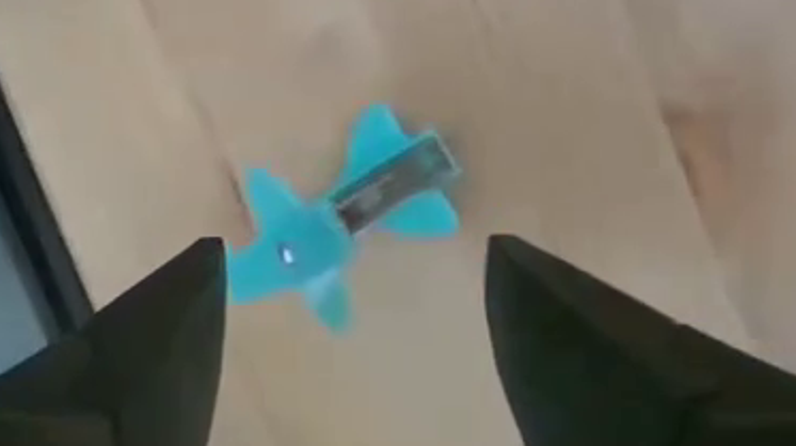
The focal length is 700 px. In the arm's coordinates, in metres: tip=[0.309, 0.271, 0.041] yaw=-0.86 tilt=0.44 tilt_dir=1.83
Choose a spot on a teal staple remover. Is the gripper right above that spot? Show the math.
Teal staple remover: pixel (340, 216)
Where the gripper would land: (430, 197)
Gap right in the picture ≈ -0.020 m
Gap up in the picture ≈ -0.006 m
Picture right, in the arm's axes = (cos(yaw), sin(yaw)) = (cos(-0.86), sin(-0.86)) = (0.652, -0.758)
Picture up, in the arm's axes = (-sin(yaw), cos(yaw)) = (0.758, 0.652)
Move = gap right × picture right + gap up × picture up = -0.020 × (0.652, -0.758) + (-0.006) × (0.758, 0.652) = (-0.018, 0.011) m
New position = tip + move = (0.309, 0.271) + (-0.018, 0.011) = (0.291, 0.282) m
Length of the move = √((-0.018)² + 0.011²) = 0.021 m
Lined up (within 0.02 m)? 0.021 ≥ 0.02, so no
